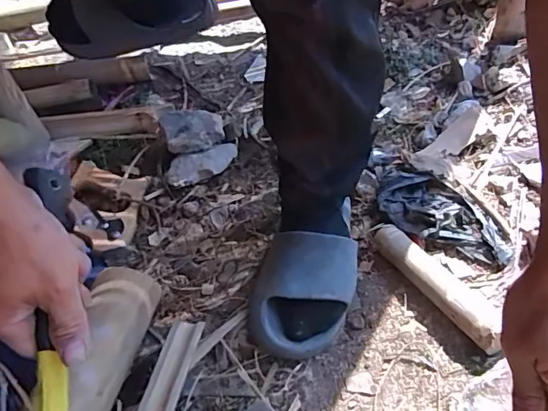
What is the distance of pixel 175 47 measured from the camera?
114.2 cm

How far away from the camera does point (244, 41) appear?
3.825 ft

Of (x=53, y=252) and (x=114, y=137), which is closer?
(x=53, y=252)

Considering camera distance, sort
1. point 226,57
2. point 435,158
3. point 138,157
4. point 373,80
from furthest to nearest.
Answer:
point 226,57
point 138,157
point 435,158
point 373,80

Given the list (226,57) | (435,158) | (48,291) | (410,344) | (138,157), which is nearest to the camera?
(48,291)

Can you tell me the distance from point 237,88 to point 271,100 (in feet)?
1.61

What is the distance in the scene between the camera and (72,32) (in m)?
0.98

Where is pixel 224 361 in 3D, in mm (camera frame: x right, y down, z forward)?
(-53, 188, 604)

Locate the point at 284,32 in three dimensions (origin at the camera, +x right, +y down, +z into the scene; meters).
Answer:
(0.014, -0.164, 0.470)

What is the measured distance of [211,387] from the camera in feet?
1.92

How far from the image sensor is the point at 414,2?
110.7 centimetres

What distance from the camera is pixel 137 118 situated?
946mm

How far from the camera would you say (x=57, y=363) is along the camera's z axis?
401 mm

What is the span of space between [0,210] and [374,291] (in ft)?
1.41

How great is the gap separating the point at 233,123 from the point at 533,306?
2.191ft

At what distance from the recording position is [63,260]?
387 millimetres

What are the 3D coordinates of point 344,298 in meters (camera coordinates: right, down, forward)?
(0.088, 0.113, 0.575)

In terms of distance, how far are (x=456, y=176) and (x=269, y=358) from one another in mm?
387

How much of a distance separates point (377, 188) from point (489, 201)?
172mm

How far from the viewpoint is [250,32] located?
1184 mm

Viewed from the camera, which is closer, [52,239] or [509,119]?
[52,239]

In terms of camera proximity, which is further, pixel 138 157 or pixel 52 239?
pixel 138 157

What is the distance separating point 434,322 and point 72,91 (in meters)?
0.74
